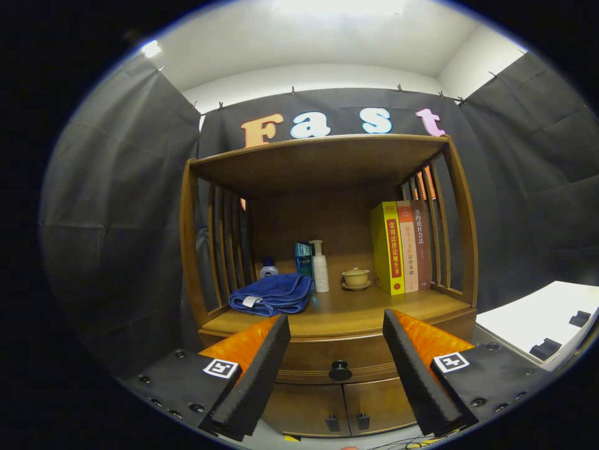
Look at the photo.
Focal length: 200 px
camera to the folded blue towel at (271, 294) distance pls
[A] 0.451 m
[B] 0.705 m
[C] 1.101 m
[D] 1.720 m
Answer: [A] 0.451 m
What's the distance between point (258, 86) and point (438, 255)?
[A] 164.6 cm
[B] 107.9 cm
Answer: [A] 164.6 cm
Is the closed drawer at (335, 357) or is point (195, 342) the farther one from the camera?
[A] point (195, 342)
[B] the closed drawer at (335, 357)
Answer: [A] point (195, 342)
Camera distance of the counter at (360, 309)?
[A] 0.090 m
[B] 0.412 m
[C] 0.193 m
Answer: [B] 0.412 m
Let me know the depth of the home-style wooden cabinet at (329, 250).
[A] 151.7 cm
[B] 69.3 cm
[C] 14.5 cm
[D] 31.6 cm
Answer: [B] 69.3 cm
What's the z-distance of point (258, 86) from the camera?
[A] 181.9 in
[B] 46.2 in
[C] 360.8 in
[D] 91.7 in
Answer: [B] 46.2 in
